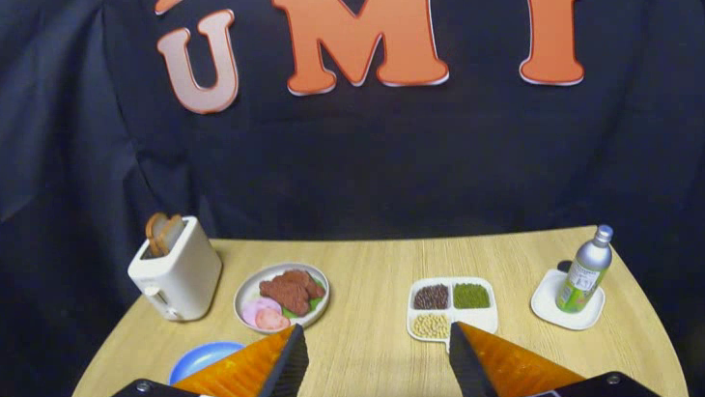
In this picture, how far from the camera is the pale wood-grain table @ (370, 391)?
38.9cm
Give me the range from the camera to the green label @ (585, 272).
35.5cm
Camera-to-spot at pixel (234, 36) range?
61.4cm
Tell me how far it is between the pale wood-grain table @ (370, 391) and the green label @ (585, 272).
37.8cm
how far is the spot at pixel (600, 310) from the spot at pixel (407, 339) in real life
34.4cm
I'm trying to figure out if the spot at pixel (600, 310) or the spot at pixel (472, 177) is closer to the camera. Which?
the spot at pixel (600, 310)
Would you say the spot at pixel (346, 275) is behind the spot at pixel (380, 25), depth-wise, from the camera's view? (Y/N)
Y
